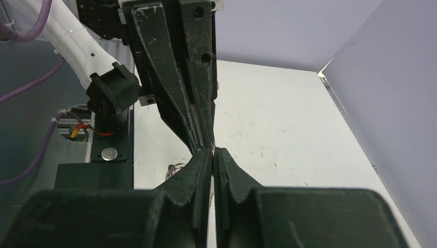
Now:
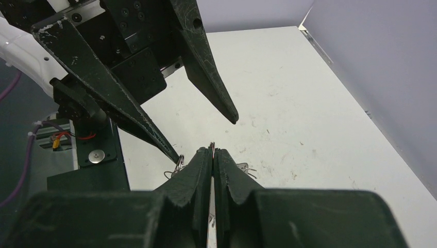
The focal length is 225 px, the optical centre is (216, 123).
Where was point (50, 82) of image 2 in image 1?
[90, 76]
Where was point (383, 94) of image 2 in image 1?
[392, 151]
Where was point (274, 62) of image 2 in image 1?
[291, 101]
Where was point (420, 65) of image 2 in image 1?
[432, 131]
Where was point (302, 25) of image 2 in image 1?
[321, 72]
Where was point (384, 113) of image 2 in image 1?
[390, 171]
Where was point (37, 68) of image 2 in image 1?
[82, 61]
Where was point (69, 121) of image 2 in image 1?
[91, 117]
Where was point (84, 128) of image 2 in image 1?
[104, 125]
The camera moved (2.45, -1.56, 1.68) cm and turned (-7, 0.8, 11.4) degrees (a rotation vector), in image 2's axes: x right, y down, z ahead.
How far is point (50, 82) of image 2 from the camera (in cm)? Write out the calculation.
Same point in image 1: (90, 76)
Lens distortion: small
Corrected for the turn = (90, 76) rotated by (7, -0.8, -11.4) degrees = (73, 74)
Shift in x = 73 − 50 = 23 px
Pixels from centre = 73 − 216 = -143 px
Depth = (focal length × move right − pixels from centre × move ahead) / shift = (225 × 2.45 − (-143) × 1.68) / 23 = (551.25 − (-240.24)) / 23 = 791.49 / 23 = 34.4 cm
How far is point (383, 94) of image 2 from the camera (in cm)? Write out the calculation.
Same point in image 1: (392, 151)
Lens distortion: small
Corrected for the turn = (392, 151) rotated by (7, -0.8, -11.4) degrees = (387, 89)
Shift in y = 89 − 94 = -5 px, too small to triangulate
Estimated depth ≈ 66.8 cm
